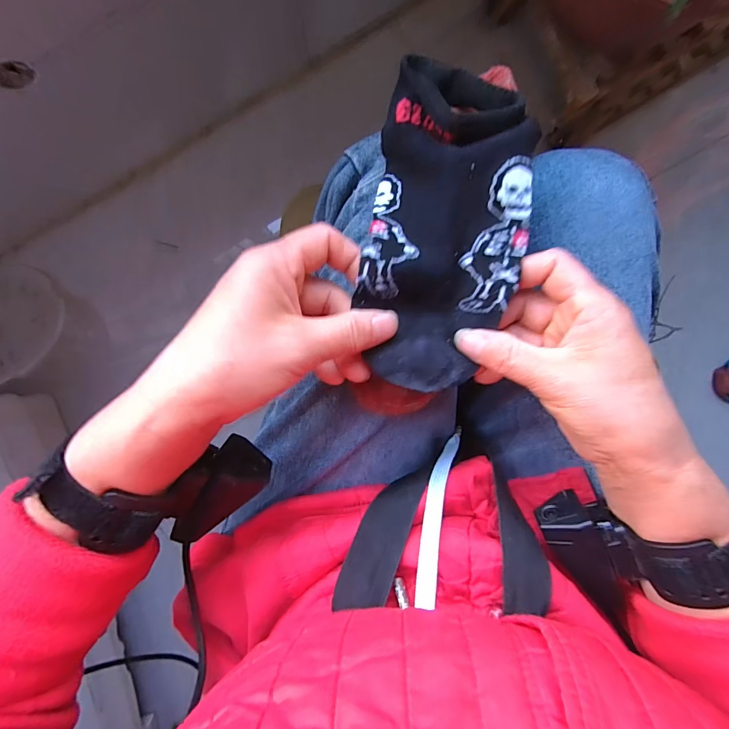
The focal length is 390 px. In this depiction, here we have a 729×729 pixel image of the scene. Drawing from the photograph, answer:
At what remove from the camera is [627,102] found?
65.1 centimetres

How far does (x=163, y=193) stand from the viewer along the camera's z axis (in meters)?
0.668

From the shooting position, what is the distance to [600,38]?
0.407 metres

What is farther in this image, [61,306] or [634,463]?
[61,306]

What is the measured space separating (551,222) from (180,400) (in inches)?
9.56

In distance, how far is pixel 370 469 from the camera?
0.281m

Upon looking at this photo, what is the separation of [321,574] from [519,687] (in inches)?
5.31

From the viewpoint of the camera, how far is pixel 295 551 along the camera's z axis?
248mm

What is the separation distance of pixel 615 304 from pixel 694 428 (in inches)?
34.36

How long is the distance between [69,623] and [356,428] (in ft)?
0.581

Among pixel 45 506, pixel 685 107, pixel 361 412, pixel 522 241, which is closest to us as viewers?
pixel 45 506

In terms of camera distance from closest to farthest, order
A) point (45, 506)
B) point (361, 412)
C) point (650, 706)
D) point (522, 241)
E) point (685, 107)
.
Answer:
point (650, 706), point (45, 506), point (522, 241), point (361, 412), point (685, 107)

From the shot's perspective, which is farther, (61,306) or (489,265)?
(61,306)

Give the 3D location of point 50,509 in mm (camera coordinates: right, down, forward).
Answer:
(-138, 64, 173)

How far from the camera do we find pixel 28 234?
66.6 centimetres

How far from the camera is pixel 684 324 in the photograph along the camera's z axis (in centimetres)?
78.7

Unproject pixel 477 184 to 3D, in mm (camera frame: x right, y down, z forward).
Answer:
(61, -98, 214)

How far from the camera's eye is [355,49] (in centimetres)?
66.5

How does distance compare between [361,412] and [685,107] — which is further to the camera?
[685,107]

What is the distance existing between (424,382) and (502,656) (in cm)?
12.0

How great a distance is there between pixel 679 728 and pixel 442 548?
0.377 ft

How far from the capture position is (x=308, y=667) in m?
0.148

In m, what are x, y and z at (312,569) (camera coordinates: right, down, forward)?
(-0.032, 0.127, 0.244)
